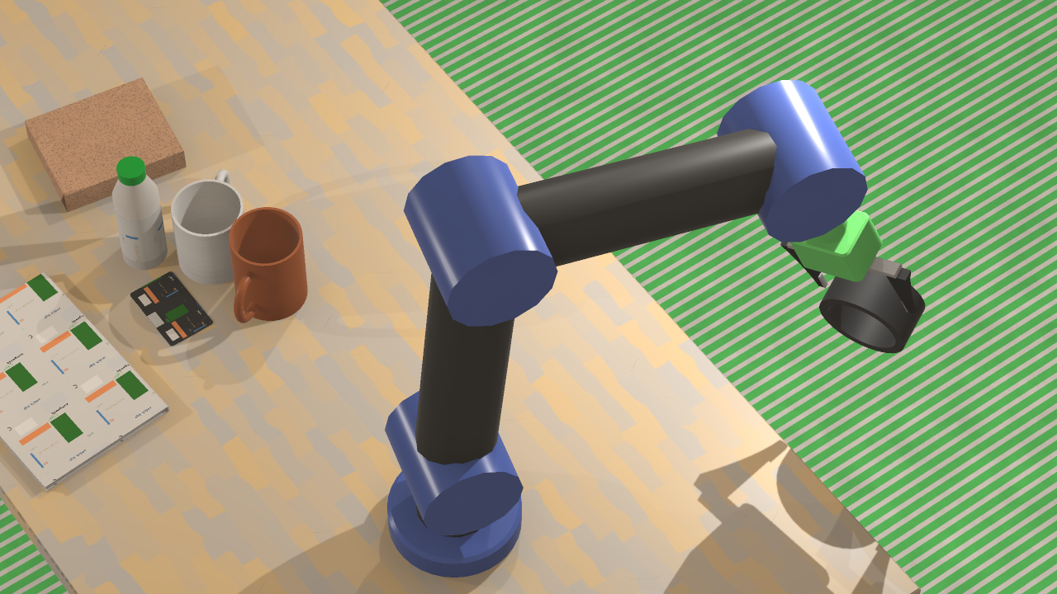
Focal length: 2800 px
> Is the mug at x=206, y=228 located more distant from the camera compared to point x=634, y=257?
no
> Is the book at x=63, y=385 located more distant from the camera compared to point x=494, y=280?
yes
> Is the bottle at x=139, y=215 located more distant from the camera compared to point x=642, y=143?
no
> the depth at point x=469, y=544?
Point x=469, y=544 sits about 281 cm away.
> Tell me how far it is between point x=494, y=280 and point x=75, y=346.
I get 70 cm.
> Is point x=145, y=248 in excess of 700 cm from the lens?
no
> How far from the book at x=63, y=385 is point x=469, y=544?
Just about 48 cm.
> How far does the camera sit from point x=28, y=120?
Maybe 313 cm.
